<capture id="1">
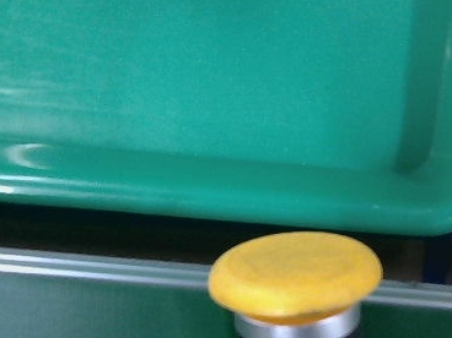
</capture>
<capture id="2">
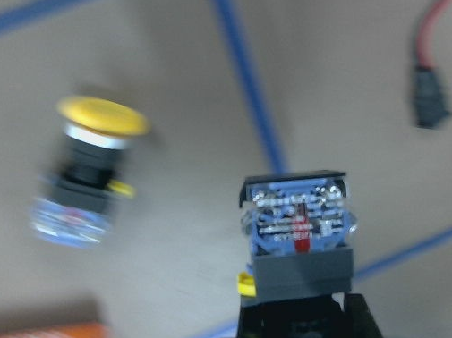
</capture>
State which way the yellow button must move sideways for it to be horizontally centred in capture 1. left
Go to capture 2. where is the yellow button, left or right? left
